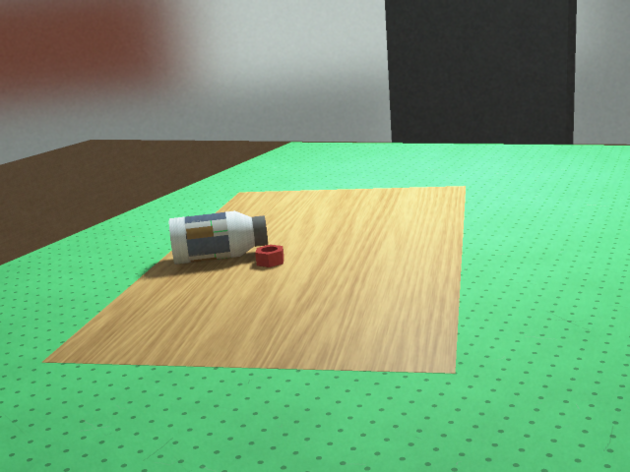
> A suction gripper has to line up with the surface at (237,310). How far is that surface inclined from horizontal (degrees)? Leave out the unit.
0
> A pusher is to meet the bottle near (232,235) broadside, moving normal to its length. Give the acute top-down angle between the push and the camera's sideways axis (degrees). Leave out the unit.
83
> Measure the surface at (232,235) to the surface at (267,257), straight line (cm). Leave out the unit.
4
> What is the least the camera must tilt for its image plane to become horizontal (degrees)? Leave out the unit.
73
